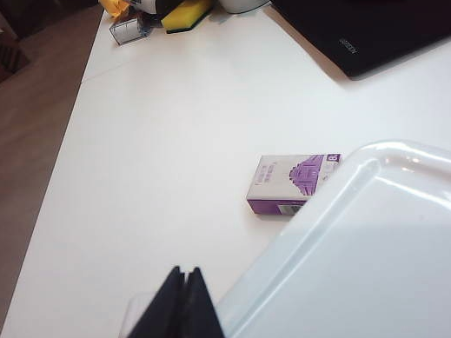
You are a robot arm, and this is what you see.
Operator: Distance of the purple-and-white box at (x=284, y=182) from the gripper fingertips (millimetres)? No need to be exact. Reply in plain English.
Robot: Measured from the fingertips, the purple-and-white box at (x=284, y=182) is 249 millimeters away.
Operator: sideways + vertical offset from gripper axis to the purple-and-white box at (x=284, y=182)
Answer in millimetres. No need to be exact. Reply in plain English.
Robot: To center the purple-and-white box at (x=284, y=182) on the tool axis, the gripper moves 56 millimeters right and 133 millimeters down.
